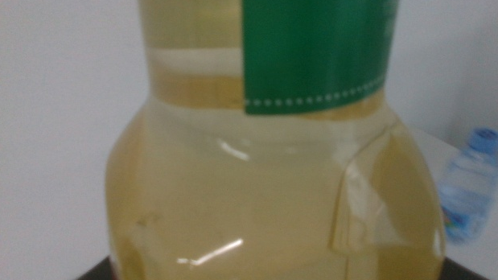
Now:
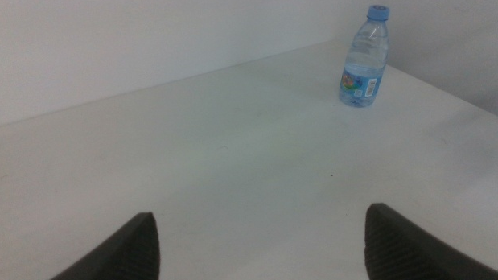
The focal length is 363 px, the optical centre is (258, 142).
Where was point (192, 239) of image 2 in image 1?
out of view
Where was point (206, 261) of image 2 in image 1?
out of view
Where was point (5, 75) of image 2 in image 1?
[50, 250]
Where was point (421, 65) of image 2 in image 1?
out of view
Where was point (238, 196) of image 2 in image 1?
out of view
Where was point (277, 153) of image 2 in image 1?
out of view
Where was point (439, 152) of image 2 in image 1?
out of view
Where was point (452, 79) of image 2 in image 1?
out of view
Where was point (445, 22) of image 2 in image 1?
out of view
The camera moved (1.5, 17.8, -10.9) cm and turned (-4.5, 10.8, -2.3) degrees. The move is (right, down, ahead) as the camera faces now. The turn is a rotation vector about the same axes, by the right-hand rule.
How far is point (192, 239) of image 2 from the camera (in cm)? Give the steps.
Same point in image 1: out of view, so can't triangulate
Depth by eye ≈ 39.7 cm
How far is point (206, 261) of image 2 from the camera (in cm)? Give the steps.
Same point in image 1: out of view, so can't triangulate
Depth by eye ≈ 37.5 cm
